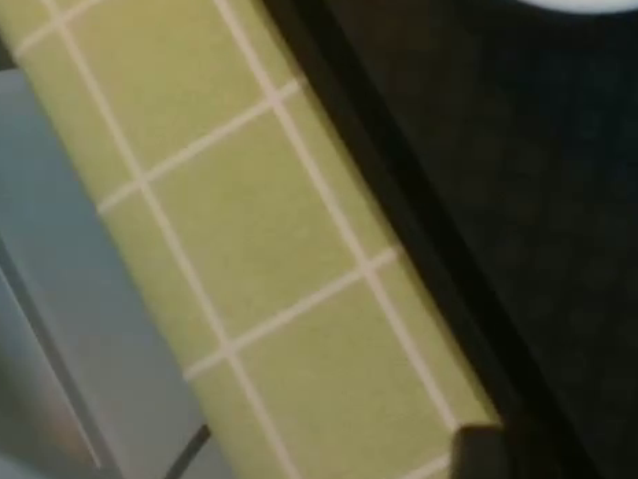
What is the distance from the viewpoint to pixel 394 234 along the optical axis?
0.293 meters

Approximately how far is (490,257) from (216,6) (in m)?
0.093

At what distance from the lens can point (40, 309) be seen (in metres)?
0.582

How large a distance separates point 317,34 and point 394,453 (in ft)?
0.333

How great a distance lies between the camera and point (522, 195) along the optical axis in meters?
0.281

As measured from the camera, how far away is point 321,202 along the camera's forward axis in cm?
29.9

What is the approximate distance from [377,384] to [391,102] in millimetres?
67

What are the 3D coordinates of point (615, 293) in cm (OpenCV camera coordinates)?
(6.6, 1.2, 27.4)

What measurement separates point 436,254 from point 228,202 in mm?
55

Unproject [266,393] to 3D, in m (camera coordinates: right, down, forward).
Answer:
(-0.012, 0.037, 0.304)

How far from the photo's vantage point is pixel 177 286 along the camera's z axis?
31.2 centimetres

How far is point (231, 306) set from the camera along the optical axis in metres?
0.307

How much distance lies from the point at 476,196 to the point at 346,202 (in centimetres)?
3.2

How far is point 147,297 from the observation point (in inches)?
12.45

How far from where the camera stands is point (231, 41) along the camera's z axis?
1.010 feet

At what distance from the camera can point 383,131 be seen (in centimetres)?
29.3

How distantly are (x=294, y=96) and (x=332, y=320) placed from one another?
55 mm

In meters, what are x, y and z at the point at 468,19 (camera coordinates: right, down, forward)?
(0.035, -0.051, 0.287)
